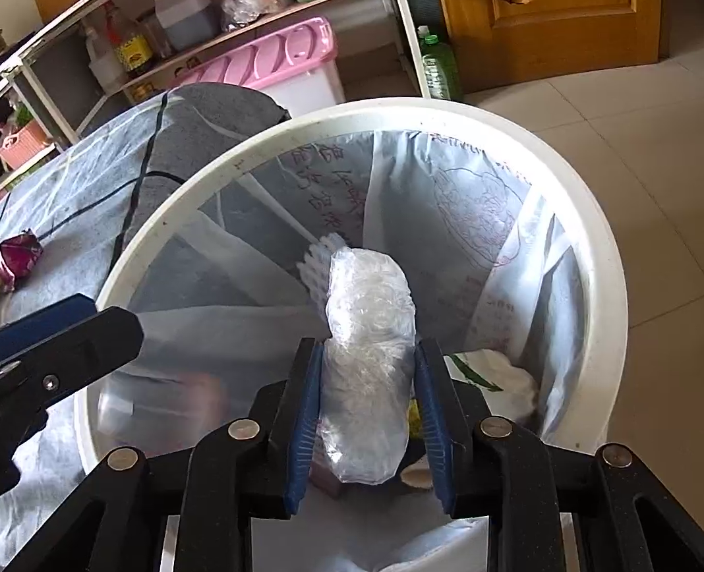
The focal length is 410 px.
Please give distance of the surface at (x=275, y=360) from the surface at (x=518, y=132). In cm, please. ~21.2 cm
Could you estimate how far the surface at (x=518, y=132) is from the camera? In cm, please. ~15.8 cm
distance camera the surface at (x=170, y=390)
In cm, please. ~20.3 cm
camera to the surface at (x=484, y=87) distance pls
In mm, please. ~1092 mm
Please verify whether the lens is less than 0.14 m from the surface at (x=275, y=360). nope
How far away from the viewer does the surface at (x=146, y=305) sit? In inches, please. ~8.3 in
